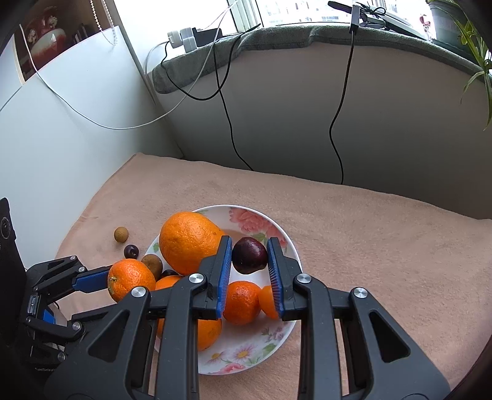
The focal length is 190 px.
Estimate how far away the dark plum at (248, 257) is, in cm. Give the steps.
Real size: about 2.4 cm
Edges: (242, 237), (254, 272)
Apparent size = sqrt((254 - 242)^2 + (272 - 237)^2) = 37 px
Distance = focal length * real size / apparent size = 190 * 2.4 / 37 = 12.3 cm
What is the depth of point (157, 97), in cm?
45.9
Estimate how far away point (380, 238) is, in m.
0.164
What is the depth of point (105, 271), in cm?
10.8
